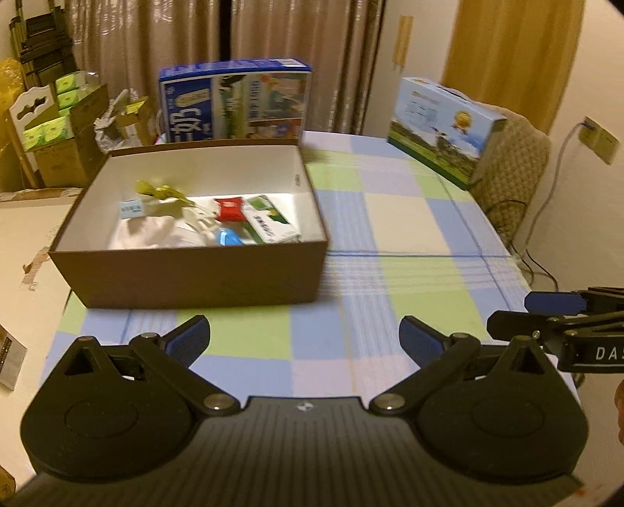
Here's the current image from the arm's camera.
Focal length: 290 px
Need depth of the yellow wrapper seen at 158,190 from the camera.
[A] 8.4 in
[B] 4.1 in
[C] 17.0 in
[C]
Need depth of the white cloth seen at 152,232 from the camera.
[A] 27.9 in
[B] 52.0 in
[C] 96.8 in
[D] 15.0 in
[D]
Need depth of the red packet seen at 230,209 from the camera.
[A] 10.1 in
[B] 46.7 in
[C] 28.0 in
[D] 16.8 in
[D]
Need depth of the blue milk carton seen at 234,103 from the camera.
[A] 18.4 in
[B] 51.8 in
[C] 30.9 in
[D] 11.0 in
[A]
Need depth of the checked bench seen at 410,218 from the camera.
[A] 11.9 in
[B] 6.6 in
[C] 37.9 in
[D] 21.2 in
[D]
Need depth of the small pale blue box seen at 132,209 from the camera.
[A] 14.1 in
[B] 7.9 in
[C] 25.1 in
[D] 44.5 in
[A]
